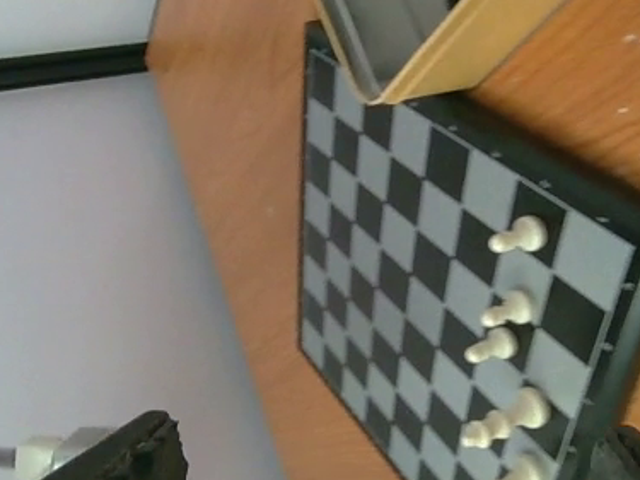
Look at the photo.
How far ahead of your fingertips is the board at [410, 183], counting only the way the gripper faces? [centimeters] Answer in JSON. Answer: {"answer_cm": 26.9}
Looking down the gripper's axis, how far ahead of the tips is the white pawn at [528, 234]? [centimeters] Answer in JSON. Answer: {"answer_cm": 18.6}
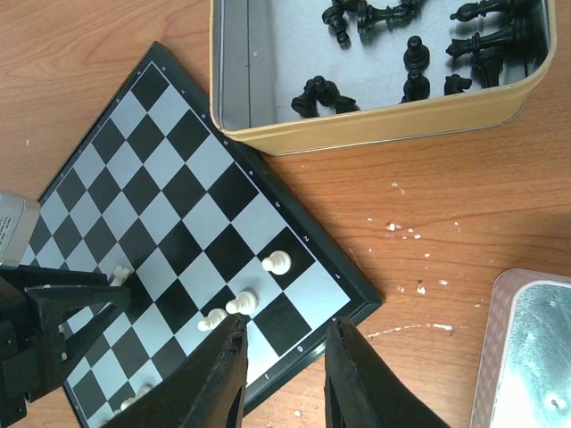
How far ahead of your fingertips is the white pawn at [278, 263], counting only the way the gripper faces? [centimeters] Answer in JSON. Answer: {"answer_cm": 11.9}
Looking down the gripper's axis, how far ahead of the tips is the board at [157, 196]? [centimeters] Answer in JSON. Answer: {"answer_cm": 18.8}
